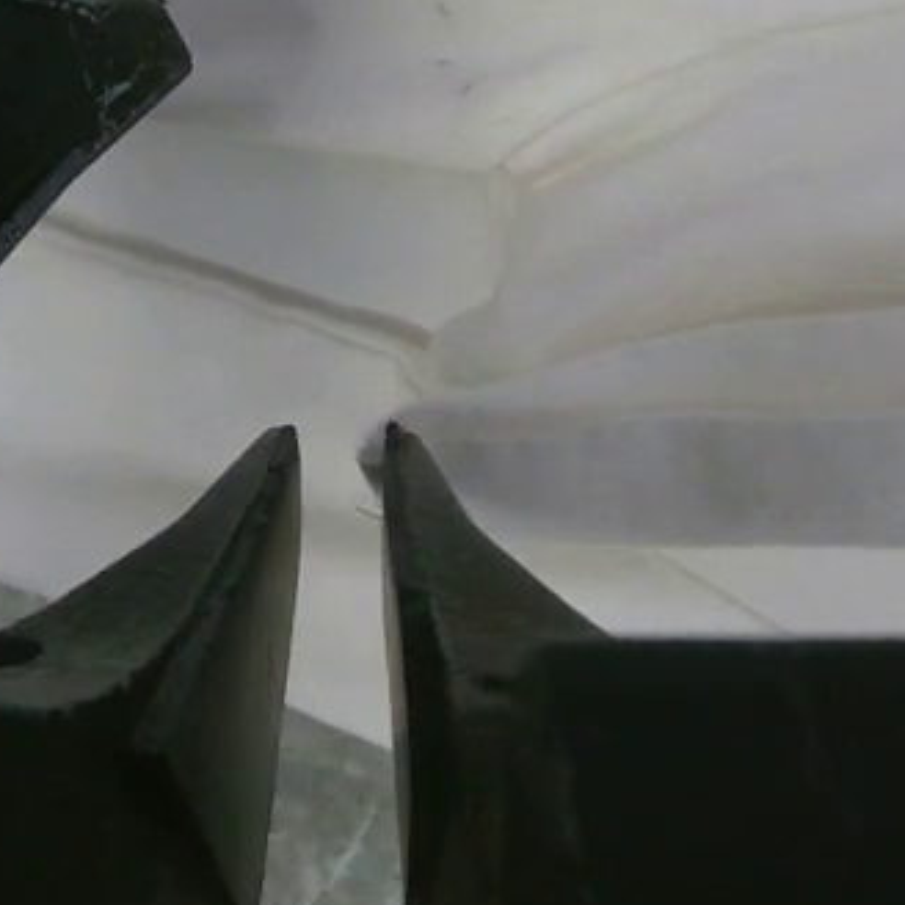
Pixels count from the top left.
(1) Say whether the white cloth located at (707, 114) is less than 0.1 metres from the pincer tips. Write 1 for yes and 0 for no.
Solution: 1
